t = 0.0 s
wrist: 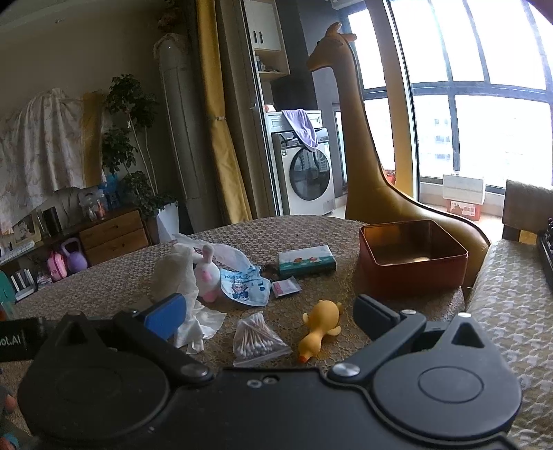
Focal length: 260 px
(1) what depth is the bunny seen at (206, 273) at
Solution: roughly 0.46 metres
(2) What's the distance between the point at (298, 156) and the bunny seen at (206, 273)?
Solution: roughly 1.81 metres
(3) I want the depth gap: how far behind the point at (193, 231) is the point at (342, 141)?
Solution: roughly 0.42 metres
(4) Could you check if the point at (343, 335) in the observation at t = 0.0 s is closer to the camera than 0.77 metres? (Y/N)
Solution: Y
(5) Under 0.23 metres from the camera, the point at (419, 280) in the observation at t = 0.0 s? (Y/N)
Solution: N
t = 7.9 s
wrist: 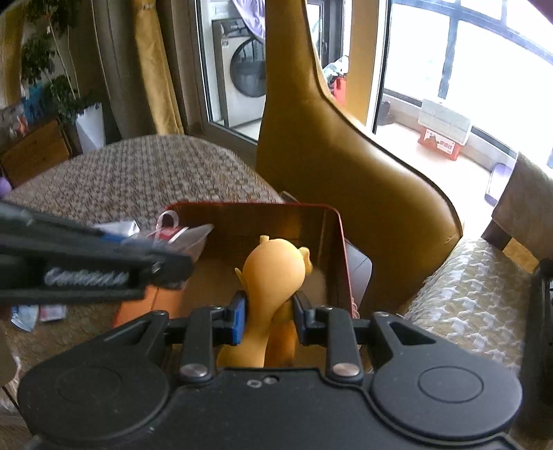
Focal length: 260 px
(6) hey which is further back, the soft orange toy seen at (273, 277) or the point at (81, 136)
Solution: the point at (81, 136)
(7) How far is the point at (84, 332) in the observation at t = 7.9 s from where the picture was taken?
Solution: roughly 0.22 metres
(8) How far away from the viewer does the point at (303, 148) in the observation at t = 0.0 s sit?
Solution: roughly 2.09 metres
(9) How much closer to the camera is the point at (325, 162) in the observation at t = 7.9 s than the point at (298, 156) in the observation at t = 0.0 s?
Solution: 1.50 metres
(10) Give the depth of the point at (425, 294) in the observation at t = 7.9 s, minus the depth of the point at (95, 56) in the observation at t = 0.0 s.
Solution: -1.00 metres
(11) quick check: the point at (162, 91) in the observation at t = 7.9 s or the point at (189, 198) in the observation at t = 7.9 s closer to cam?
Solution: the point at (189, 198) in the observation at t = 7.9 s
